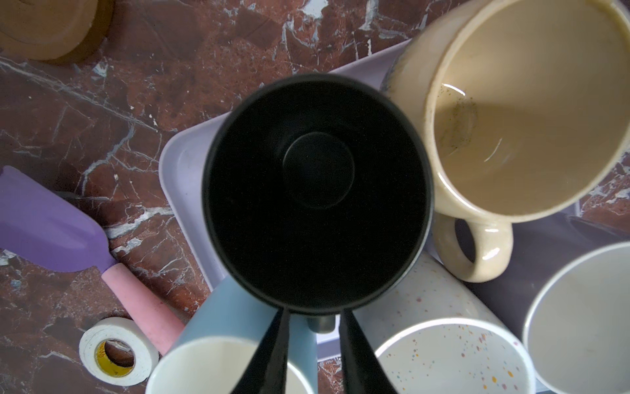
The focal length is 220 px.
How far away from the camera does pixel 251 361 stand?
66 millimetres

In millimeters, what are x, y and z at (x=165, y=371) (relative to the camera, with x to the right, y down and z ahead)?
(-67, 74, 100)

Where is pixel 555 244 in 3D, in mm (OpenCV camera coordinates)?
(125, 23, 115)

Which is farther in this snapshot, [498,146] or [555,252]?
[498,146]

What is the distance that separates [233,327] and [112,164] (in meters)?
0.18

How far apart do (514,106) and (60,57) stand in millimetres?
307

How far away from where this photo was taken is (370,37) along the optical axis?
0.538 feet

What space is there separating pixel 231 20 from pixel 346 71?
9.2 cm

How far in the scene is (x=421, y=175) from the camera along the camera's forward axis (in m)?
0.08

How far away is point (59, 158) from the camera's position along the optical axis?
0.19 metres

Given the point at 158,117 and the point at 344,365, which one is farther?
the point at 158,117

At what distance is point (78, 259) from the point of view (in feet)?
0.66

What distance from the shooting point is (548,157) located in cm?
10.9

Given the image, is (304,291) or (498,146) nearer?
(304,291)

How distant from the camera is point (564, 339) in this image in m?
0.14

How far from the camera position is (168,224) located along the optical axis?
0.659 ft

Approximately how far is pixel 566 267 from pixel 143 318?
0.29m
